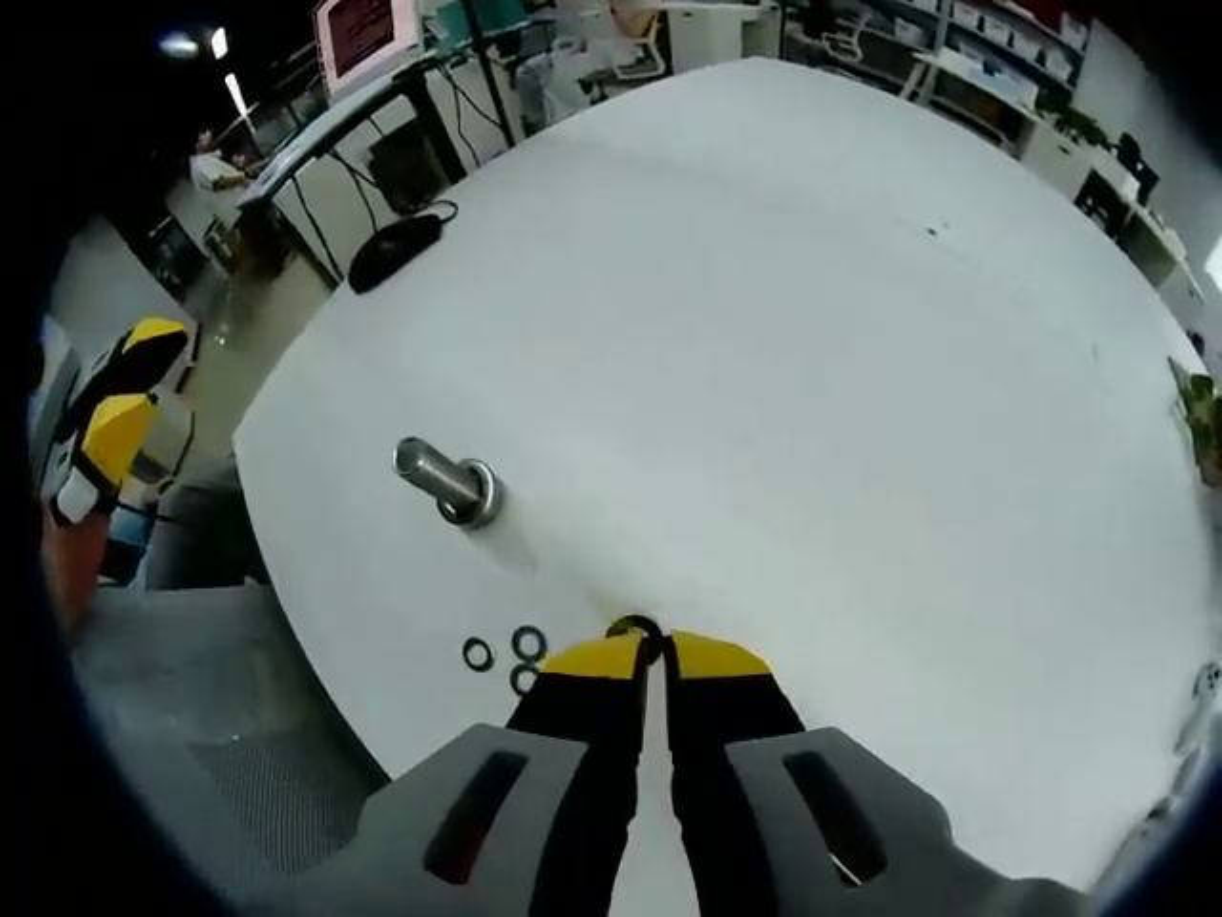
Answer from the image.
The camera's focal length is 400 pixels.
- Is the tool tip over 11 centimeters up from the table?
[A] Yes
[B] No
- [B] No
